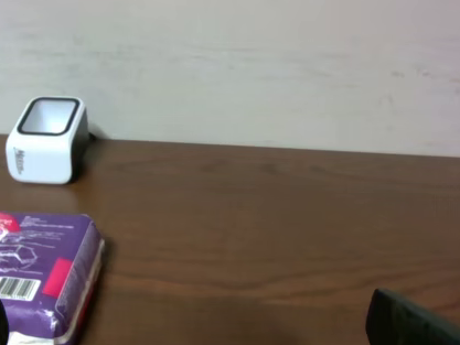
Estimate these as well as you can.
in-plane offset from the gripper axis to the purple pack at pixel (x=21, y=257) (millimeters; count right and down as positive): (-121, 82)
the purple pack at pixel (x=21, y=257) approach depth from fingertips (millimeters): 151
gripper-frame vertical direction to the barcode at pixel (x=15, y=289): down
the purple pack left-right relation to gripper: left
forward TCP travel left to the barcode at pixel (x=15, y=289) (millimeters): 121
